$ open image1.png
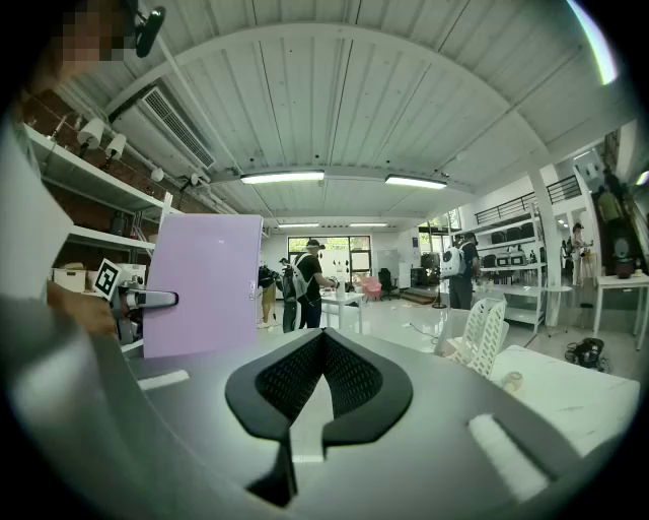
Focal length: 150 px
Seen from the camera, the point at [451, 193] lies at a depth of 2.9 m.
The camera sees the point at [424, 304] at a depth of 3.9 m.
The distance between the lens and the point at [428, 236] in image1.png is 5.3 m.
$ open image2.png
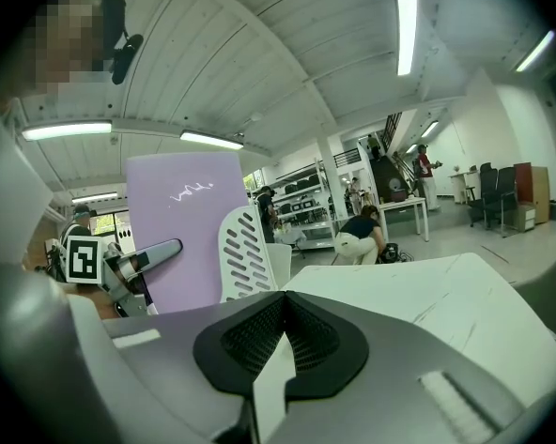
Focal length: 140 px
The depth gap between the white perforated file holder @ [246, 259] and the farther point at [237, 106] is 1.6 m.
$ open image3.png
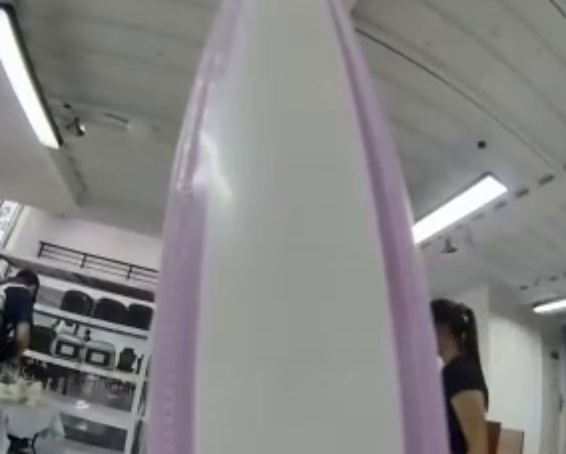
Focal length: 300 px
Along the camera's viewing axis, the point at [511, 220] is 2.4 m out.
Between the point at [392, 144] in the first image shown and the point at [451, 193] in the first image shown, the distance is 2.4 m.
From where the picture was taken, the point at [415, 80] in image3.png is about 1.7 m away.
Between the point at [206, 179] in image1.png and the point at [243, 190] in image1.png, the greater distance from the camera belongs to the point at [243, 190] in image1.png.
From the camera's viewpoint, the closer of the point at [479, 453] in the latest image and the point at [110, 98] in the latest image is the point at [479, 453] in the latest image.
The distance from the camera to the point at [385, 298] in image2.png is 0.3 m.
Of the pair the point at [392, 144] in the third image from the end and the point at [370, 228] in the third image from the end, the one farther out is the point at [370, 228] in the third image from the end.
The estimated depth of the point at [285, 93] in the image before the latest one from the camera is 1.8 m.
